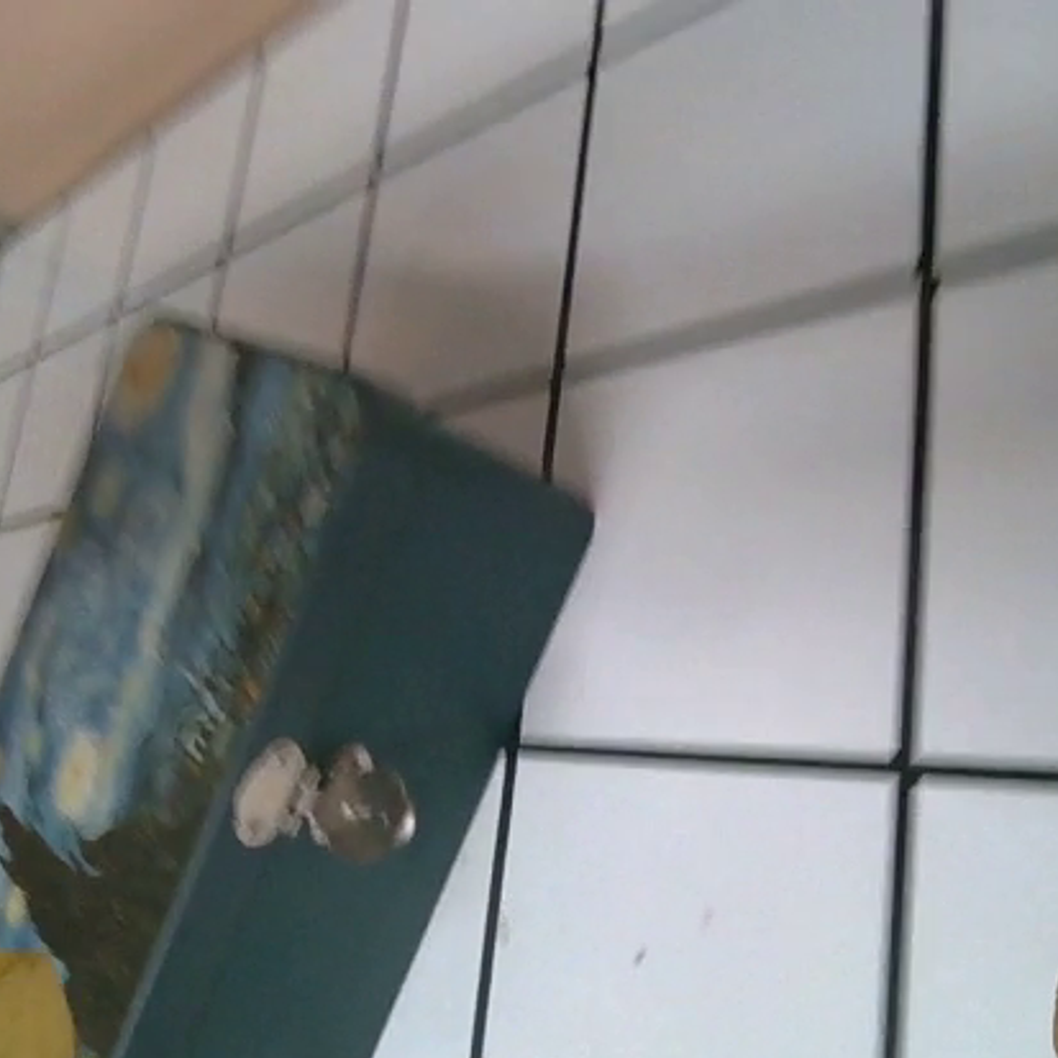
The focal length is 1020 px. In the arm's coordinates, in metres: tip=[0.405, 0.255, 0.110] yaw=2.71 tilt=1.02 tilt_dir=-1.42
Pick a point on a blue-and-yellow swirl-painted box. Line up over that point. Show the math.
Blue-and-yellow swirl-painted box: pixel (285, 562)
Spot straight below the gripper: (992, 979)
Error right in the image ≈ -0.101 m
Error up in the image ≈ 0.082 m
Image right, in the arm's axes = (cos(yaw), sin(yaw)) = (cos(2.71), sin(2.71)) = (-0.908, 0.418)
Image up, in the arm's axes = (-sin(yaw), cos(yaw)) = (-0.418, -0.908)
Move = error right × image right + error up × image up = -0.101 × (-0.908, 0.418) + 0.082 × (-0.418, -0.908) = (0.057, -0.117) m
New position = tip + move = (0.405, 0.255) + (0.057, -0.117) = (0.462, 0.138) m
Distance to move = √(0.057² + (-0.117)²) = 0.130 m
Lined up before moving (within 0.02 m)? 0.130 ≥ 0.02, so no
